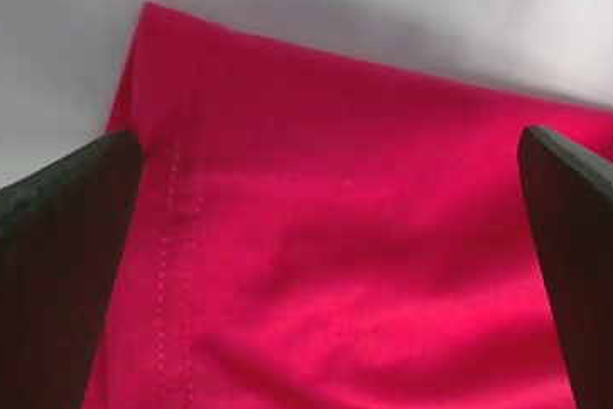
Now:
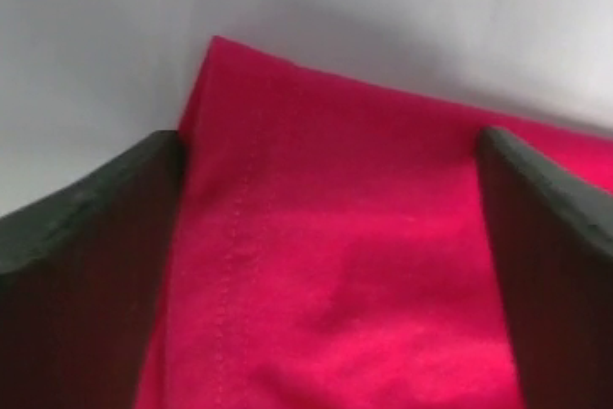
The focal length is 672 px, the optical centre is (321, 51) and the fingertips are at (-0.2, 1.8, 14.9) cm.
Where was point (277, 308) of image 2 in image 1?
[218, 274]
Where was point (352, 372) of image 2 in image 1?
[295, 338]
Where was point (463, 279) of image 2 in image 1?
[399, 237]
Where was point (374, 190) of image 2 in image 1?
[317, 150]
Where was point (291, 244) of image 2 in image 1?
[230, 207]
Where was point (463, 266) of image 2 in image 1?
[400, 224]
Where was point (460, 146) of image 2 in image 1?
[400, 104]
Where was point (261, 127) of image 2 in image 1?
[200, 91]
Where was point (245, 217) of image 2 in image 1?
[182, 175]
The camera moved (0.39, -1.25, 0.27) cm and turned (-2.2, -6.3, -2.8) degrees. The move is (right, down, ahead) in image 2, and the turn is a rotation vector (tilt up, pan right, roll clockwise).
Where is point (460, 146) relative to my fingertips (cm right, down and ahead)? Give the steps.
Match in image 1: (400, 104)
Lens distortion: small
With the camera's turn undone = (400, 104) rotated by (2.2, 6.3, 2.8) degrees = (474, 85)
Disparity in y = 85 − 146 = -61 px
Pixels from centre = 85 − 51 = 34 px
Depth = (focal length × move down − pixels from centre × move ahead) ÷ disparity = (672 × (-1.25) − 34 × 0.27) ÷ (-61) = (-840 − 9.18) ÷ (-61) = -849.18 ÷ (-61) = 13.9 cm
Right of the camera = (x − centre x) × depth ÷ focal length = (460 − 321) × 13.9 ÷ 672 = 2.9 cm
Down from the camera = (y − centre y) × depth ÷ focal length = (146 − 51) × 13.9 ÷ 672 = 2.0 cm
Offset = (right, down, depth) − fingertips = (2.9, 2.0, 13.9) − (-0.2, 1.8, 14.9) = (3.1, 0.2, -1.0) cm
Between the fingers? maybe
